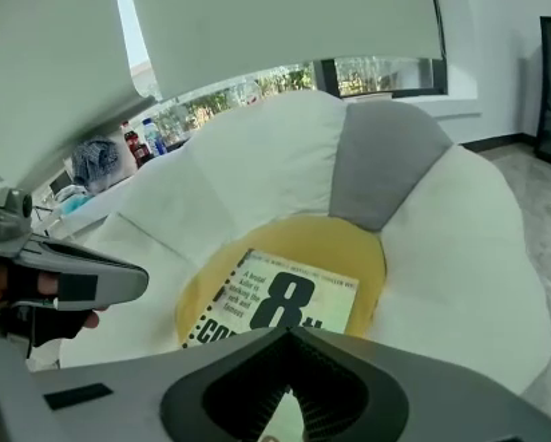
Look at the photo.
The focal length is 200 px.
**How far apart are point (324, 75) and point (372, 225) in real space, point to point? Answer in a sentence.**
The 3D distance between point (324, 75) and point (372, 225) comes to 900 millimetres.

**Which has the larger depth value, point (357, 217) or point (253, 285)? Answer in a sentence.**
From the camera's viewpoint, the farther of point (357, 217) and point (253, 285) is point (357, 217).

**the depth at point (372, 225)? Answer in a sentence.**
The distance between the camera and point (372, 225) comes out to 372 millimetres.

